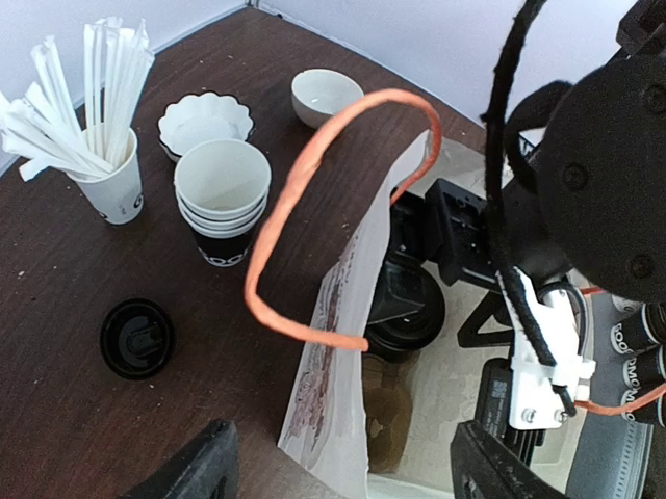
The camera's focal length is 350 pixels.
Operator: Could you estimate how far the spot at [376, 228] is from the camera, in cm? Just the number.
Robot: 17.8
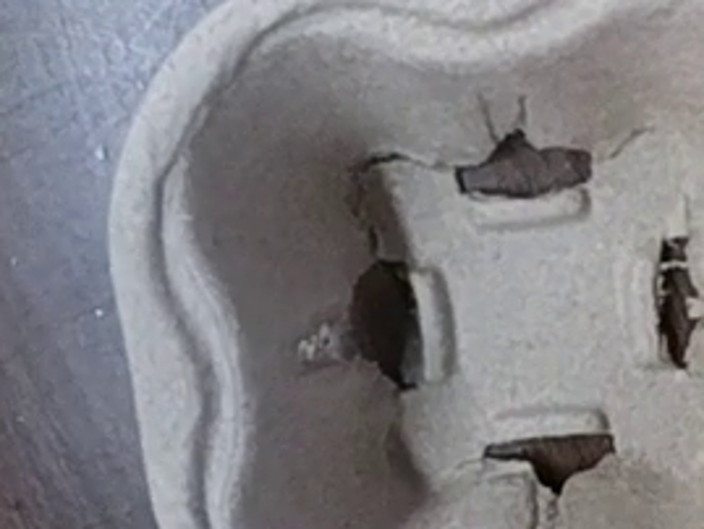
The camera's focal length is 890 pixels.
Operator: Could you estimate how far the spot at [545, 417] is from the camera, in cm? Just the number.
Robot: 14.2
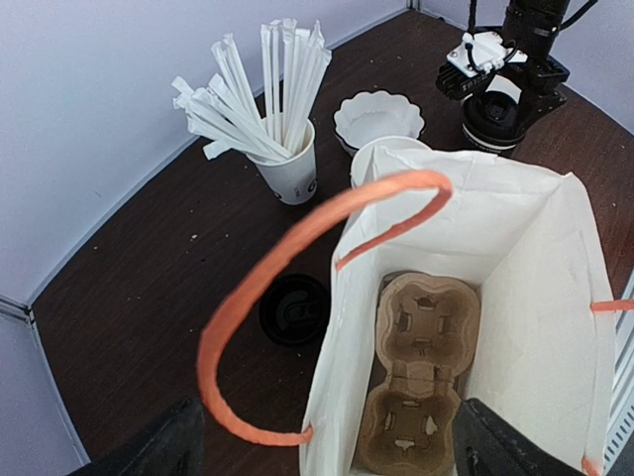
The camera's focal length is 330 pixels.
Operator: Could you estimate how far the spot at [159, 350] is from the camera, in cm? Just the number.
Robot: 40.7
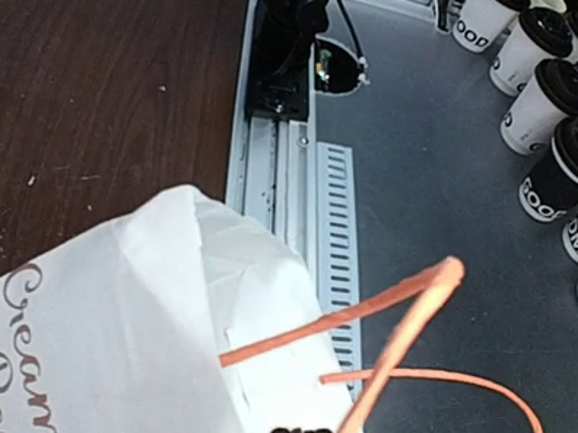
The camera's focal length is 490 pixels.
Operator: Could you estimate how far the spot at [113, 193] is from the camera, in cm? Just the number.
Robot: 42.8
